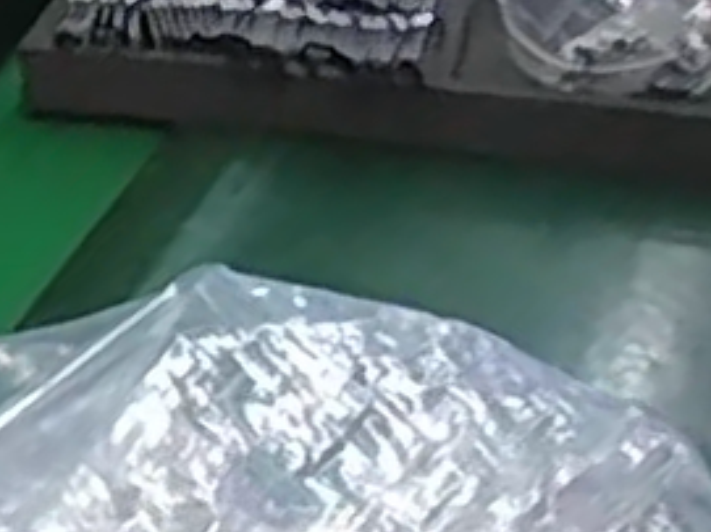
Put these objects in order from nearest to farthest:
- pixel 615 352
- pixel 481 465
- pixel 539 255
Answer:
1. pixel 481 465
2. pixel 615 352
3. pixel 539 255

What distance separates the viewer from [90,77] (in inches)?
31.79

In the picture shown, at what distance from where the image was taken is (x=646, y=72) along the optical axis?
792 mm

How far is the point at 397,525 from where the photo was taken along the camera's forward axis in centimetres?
35.2

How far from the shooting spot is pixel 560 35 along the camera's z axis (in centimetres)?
85.1

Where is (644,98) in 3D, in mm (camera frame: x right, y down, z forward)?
(142, -83, 796)

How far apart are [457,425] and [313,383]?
0.035 meters

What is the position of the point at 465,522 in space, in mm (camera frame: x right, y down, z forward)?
(25, 58, 354)

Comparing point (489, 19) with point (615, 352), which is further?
point (489, 19)

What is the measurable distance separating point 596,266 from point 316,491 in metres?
0.407

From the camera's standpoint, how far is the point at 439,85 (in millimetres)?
792

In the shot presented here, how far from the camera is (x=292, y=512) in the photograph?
34.9 centimetres

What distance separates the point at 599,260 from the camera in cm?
74.6

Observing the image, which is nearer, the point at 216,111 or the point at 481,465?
the point at 481,465

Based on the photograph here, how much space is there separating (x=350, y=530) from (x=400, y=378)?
44 mm

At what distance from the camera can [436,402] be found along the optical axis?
37.4 cm

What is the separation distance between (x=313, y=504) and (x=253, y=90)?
46.1 cm

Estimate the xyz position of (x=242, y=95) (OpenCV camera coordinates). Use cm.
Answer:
(-5.7, -8.6, 78.9)

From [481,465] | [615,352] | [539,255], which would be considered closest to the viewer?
[481,465]

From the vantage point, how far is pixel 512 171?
31.13 inches

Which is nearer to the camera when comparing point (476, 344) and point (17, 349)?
point (476, 344)

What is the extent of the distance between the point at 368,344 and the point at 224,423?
0.043 metres

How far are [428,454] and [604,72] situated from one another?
1.514 feet
